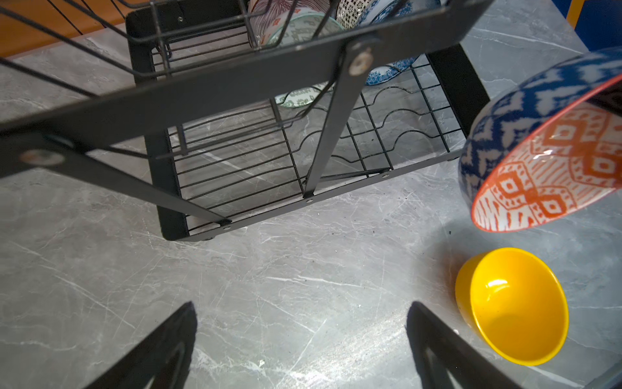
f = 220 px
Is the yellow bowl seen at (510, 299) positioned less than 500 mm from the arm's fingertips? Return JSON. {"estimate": true}
